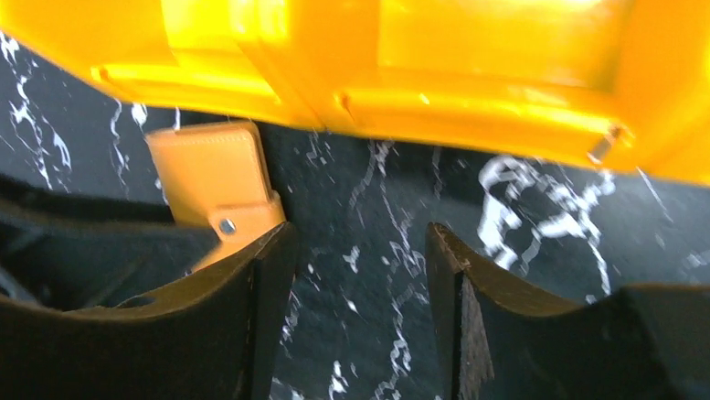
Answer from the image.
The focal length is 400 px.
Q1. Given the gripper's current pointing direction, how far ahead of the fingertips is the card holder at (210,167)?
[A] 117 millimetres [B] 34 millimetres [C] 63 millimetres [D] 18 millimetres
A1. C

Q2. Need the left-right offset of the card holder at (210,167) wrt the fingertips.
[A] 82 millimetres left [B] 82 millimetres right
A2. A

